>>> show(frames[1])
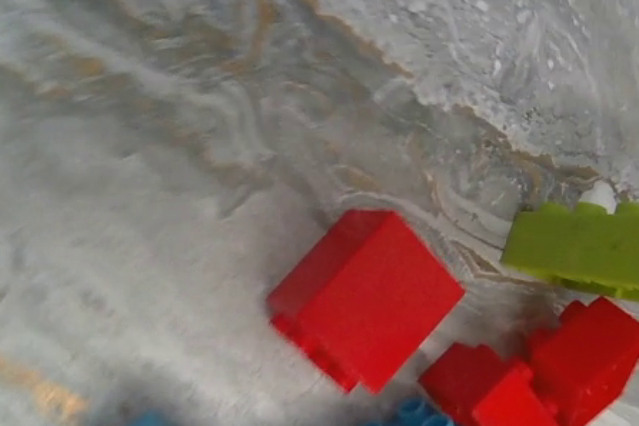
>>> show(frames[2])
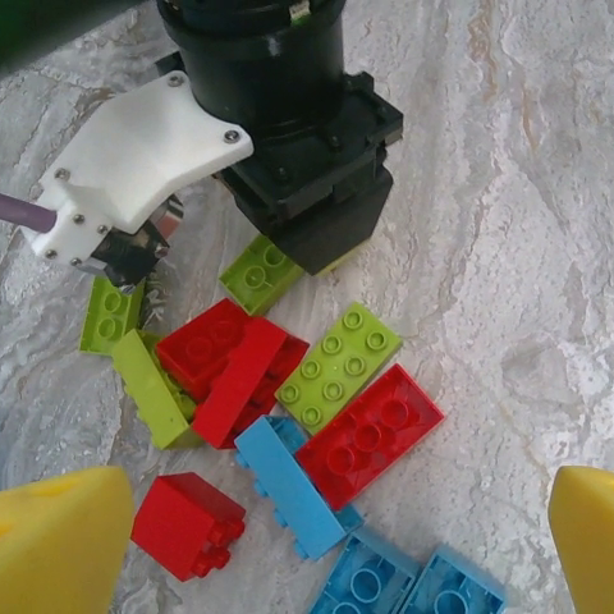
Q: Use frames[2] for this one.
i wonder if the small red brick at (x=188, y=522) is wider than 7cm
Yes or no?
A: no
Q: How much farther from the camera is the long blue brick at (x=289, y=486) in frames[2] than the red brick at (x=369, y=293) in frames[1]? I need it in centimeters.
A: 7.5cm
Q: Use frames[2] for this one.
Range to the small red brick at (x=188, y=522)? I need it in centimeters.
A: approx. 23.0cm
